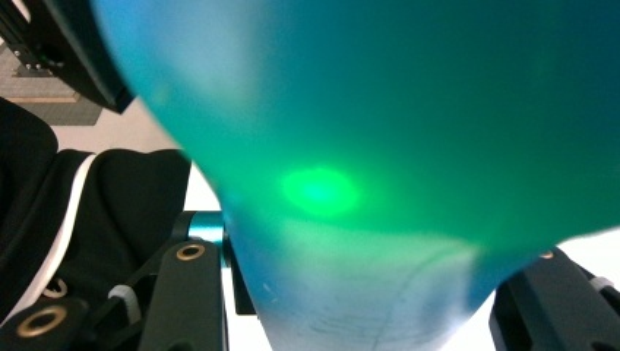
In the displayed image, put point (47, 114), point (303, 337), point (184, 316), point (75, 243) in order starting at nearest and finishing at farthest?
1. point (184, 316)
2. point (303, 337)
3. point (75, 243)
4. point (47, 114)

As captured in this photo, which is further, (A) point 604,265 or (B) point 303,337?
(A) point 604,265

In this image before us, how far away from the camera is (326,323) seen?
2.82 inches

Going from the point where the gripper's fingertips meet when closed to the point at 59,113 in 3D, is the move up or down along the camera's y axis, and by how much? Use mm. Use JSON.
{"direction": "up", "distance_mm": 238}

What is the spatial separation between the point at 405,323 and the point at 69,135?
138.9cm

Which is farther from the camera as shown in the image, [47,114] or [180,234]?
[47,114]

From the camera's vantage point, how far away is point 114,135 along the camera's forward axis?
1.126 meters

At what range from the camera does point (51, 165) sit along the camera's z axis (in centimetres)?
33.8

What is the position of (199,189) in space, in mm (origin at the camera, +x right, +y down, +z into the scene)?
(-86, 11, 248)

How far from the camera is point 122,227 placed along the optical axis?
1.059 ft

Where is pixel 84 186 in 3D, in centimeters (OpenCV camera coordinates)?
(-24.1, 1.2, 33.7)

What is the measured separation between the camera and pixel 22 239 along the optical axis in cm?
27.3

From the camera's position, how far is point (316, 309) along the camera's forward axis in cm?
6.8

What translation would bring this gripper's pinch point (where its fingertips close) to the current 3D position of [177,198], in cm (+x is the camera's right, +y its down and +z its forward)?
(-15.5, 1.9, 24.0)

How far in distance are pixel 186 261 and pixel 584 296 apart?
3.20 inches

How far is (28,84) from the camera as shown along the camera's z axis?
4.073 feet

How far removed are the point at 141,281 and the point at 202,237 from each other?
0.060 ft

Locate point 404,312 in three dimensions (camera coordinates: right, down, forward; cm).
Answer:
(1.9, 2.8, 6.5)

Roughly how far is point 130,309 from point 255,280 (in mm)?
26

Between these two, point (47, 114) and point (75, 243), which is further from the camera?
point (47, 114)

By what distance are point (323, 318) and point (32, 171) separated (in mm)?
366

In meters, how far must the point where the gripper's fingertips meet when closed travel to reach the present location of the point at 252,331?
0.127

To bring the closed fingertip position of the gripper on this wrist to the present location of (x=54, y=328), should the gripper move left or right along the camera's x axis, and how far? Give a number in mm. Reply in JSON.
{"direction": "left", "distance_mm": 51}

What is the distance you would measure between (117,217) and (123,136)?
36.89 inches

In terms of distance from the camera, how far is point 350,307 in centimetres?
6.5

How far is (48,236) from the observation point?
0.967 feet

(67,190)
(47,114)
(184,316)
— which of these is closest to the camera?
(184,316)
